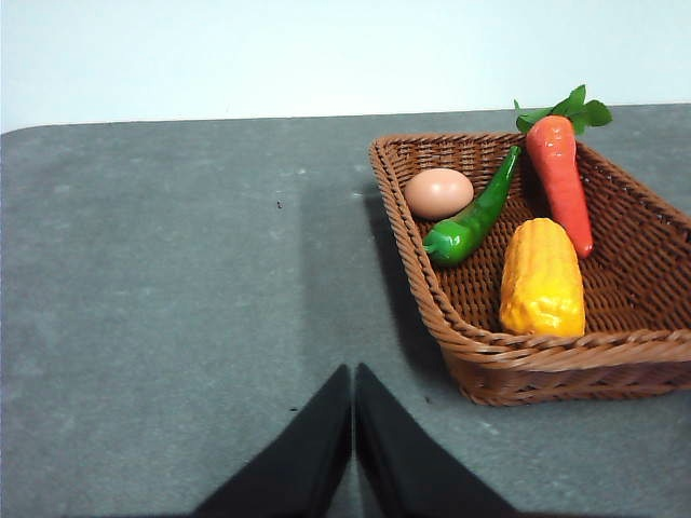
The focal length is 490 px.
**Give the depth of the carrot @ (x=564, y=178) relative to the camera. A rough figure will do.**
The camera is 41 cm from the carrot @ (x=564, y=178).

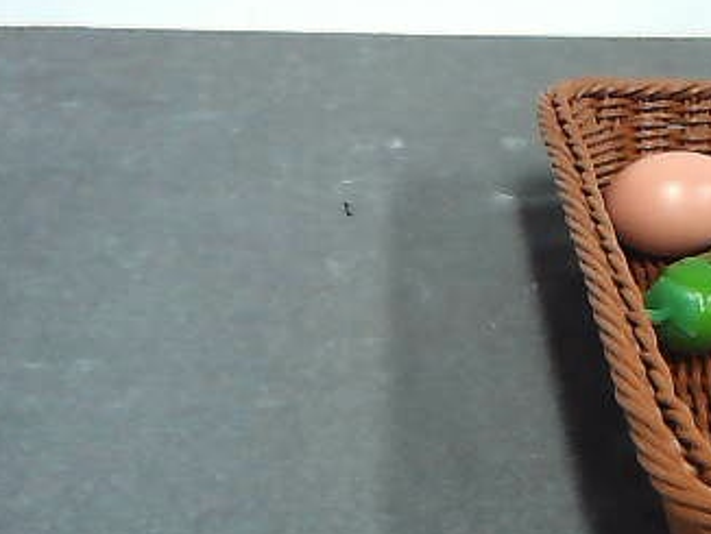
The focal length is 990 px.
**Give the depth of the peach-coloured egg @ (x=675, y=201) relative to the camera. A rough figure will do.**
The camera is 40 cm from the peach-coloured egg @ (x=675, y=201).

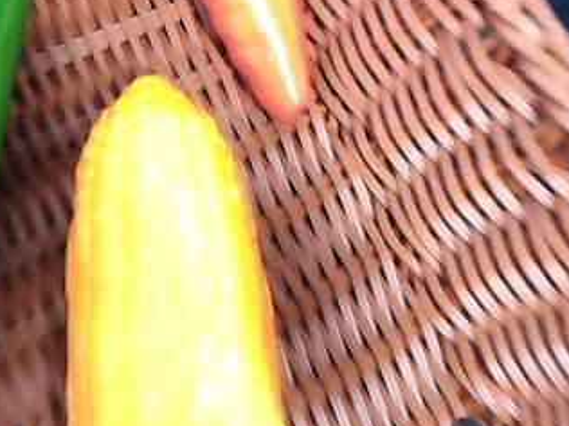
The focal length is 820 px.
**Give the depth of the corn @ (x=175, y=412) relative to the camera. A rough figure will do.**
The camera is 16 cm from the corn @ (x=175, y=412).

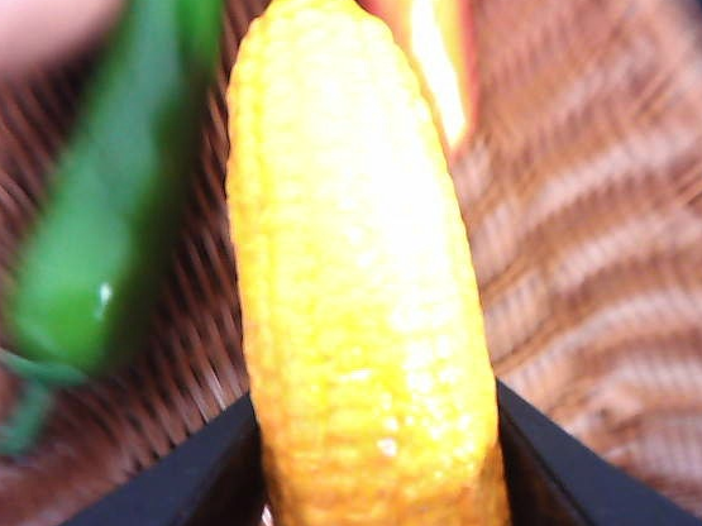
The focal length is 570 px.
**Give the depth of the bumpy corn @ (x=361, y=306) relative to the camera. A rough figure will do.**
The camera is 8 cm from the bumpy corn @ (x=361, y=306).

